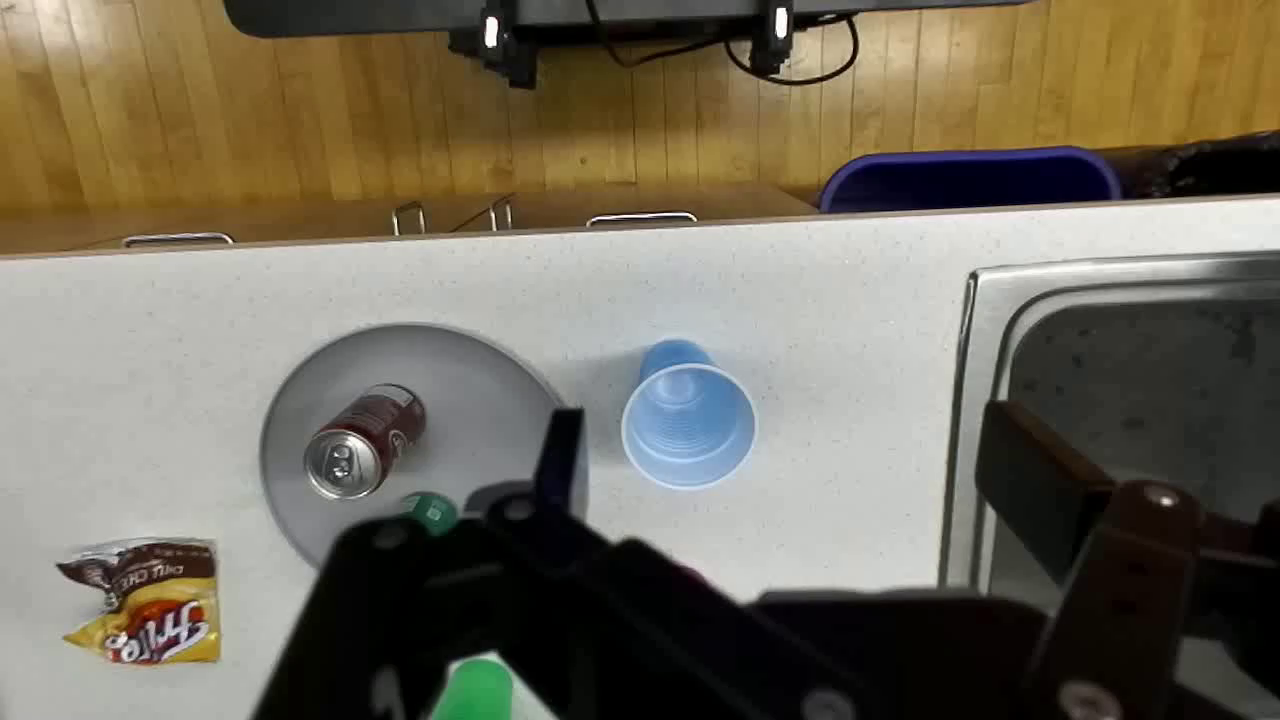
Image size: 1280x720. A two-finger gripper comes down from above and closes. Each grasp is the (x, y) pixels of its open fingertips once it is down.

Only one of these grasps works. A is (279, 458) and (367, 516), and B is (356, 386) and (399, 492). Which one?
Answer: B

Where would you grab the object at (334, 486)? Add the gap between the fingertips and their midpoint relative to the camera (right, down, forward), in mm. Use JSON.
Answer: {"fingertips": [[316, 413], [402, 477]], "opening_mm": 76, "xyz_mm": [-209, 69, 532]}

